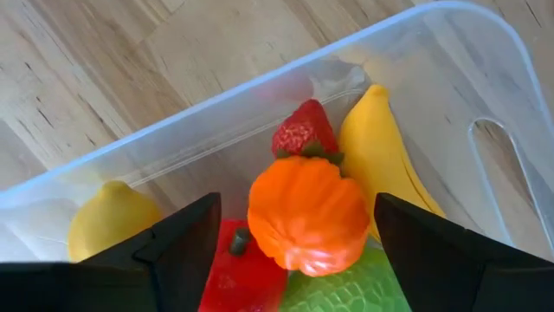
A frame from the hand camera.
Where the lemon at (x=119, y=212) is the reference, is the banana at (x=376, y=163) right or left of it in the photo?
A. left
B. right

B

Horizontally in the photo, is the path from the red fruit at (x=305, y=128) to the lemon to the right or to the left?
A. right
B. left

B

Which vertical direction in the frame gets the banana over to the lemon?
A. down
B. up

A

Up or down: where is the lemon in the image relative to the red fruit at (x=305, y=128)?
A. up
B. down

B

